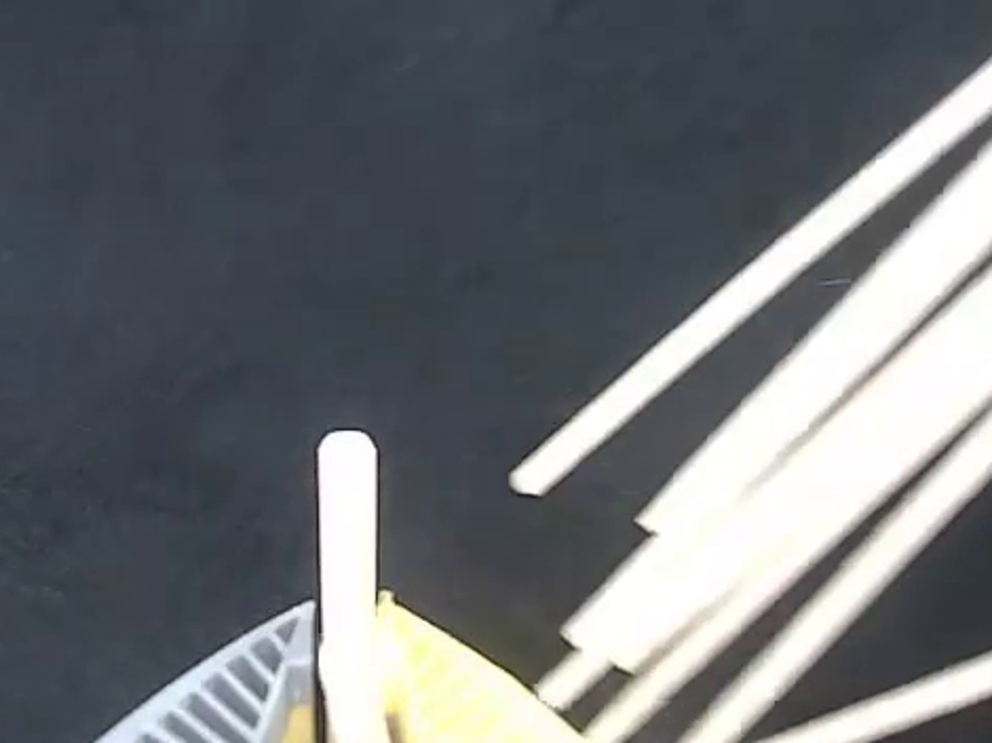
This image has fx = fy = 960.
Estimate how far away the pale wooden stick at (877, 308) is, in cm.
21.9
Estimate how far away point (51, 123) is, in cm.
20.1
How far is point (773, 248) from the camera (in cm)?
20.8
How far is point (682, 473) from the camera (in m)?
0.215
